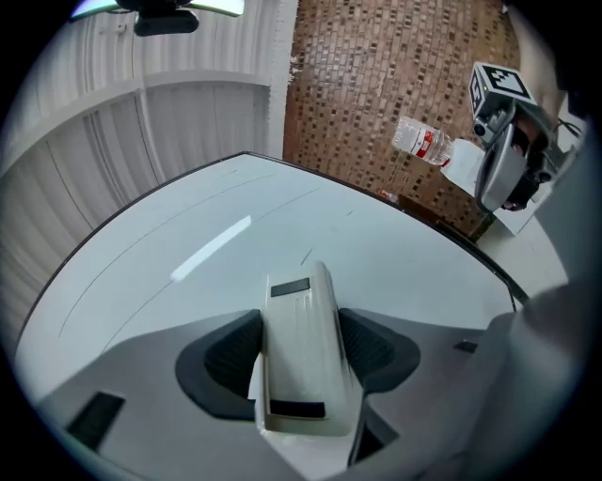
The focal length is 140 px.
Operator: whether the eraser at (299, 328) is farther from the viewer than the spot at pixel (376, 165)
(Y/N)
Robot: N
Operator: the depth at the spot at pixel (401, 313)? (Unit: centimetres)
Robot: 14.4 cm
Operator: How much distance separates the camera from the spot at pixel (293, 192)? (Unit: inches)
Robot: 11.5 in
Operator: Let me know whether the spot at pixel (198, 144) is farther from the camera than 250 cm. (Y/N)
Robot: N
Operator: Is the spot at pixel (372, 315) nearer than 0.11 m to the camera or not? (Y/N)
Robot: Y
